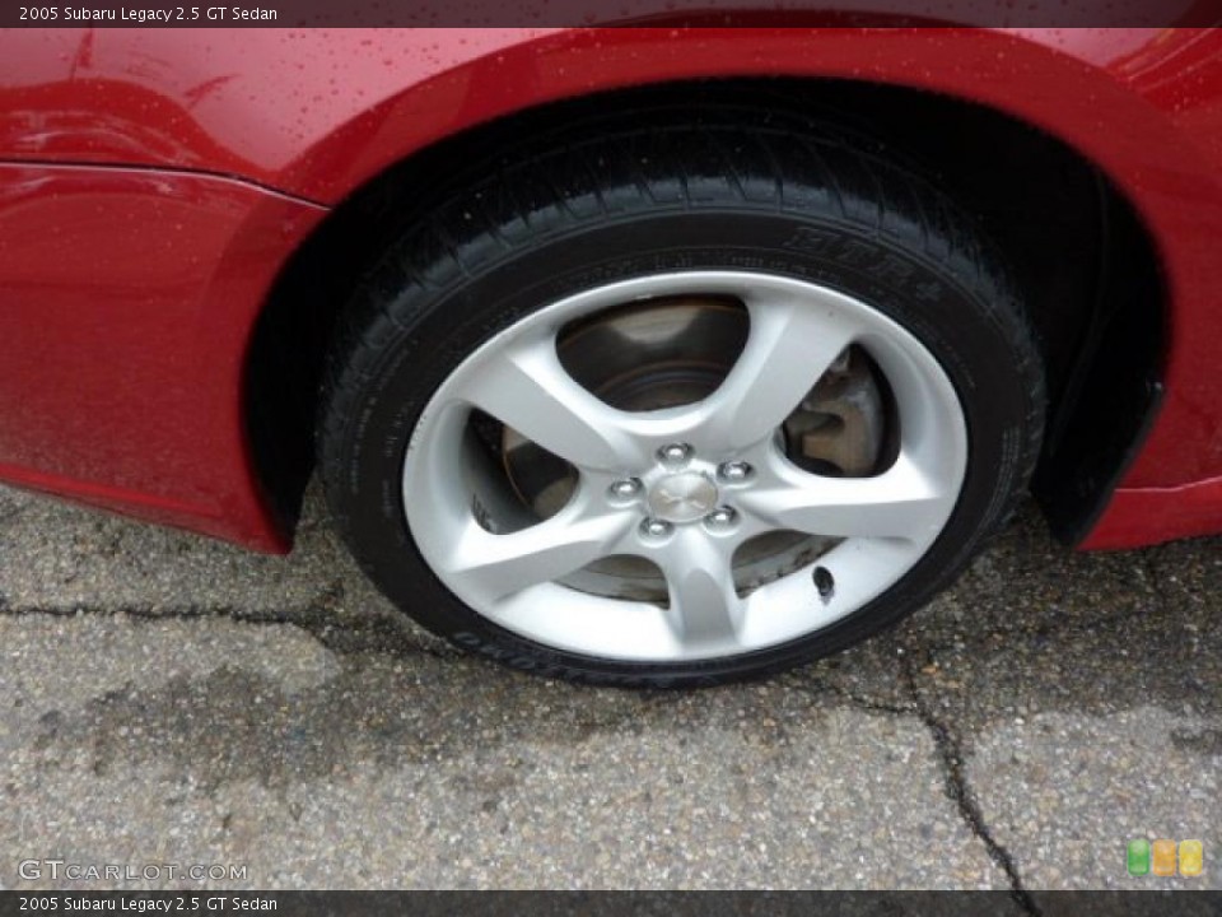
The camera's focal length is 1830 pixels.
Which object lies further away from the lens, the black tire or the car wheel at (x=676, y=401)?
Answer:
the car wheel
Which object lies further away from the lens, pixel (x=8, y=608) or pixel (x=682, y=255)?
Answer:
pixel (x=8, y=608)
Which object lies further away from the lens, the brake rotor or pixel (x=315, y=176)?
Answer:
the brake rotor
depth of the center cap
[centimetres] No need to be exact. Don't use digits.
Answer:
one hundred fifty-eight centimetres
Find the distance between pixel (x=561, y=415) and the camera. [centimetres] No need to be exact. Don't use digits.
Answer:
one hundred fifty-one centimetres
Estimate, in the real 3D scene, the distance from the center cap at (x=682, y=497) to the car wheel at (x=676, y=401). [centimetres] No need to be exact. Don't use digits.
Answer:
nine centimetres
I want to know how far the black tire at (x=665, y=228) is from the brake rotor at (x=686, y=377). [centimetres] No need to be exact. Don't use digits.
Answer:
twenty-three centimetres
